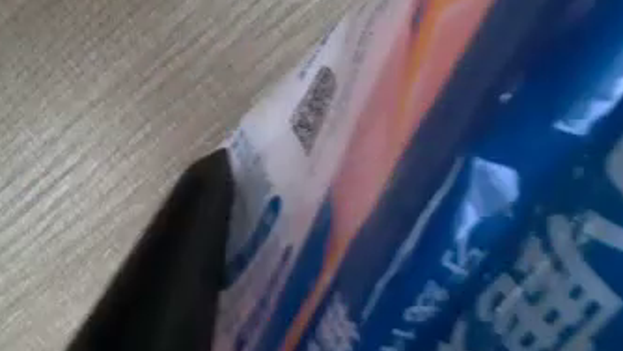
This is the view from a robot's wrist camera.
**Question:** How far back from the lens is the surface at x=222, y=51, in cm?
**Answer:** Depth: 19.6 cm.

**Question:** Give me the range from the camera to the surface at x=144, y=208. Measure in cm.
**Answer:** Roughly 20.5 cm.

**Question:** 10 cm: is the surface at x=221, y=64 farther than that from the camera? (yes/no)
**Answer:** yes

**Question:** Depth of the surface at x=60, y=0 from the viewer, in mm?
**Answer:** Looks like 200 mm.

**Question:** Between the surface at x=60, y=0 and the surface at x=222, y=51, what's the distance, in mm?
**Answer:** Close to 54 mm.

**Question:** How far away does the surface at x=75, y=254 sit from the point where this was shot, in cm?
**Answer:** That's 21.0 cm.

